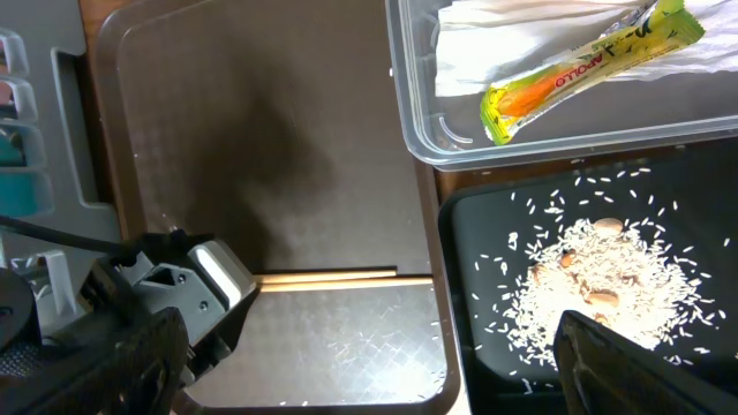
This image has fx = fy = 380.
Specify the displacement of the fingertips to the white napkin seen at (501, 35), resolved along the gripper's left-right, up-down and forward-back axes. Answer in a sentence.
Answer: Travel 9.2 centimeters right, 7.2 centimeters up and 21.1 centimeters forward.
Specify the displacement of the fingertips to the snack wrapper, resolved along the gripper's left-right, up-down and forward-back axes. Answer in a sentence.
Answer: Travel 18.0 centimeters right, 7.5 centimeters up and 17.8 centimeters forward.
What direction, left or right, puts the gripper in line with the black tray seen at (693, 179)? Tell me briefly.
Answer: Looks like right.
